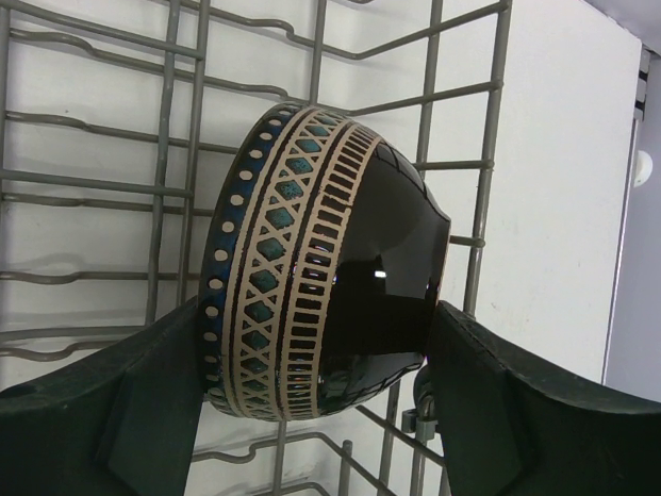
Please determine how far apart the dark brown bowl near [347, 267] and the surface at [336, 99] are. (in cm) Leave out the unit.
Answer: 15.1
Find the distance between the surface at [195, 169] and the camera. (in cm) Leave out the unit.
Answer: 20.2
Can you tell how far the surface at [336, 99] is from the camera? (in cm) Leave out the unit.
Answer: 24.0
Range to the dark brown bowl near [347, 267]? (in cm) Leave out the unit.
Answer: 11.4
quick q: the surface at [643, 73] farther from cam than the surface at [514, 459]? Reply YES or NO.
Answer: YES
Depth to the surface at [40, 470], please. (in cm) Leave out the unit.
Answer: 5.6
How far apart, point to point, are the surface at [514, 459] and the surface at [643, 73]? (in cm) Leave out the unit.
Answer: 52.4
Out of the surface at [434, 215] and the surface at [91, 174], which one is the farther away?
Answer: surface at [91, 174]
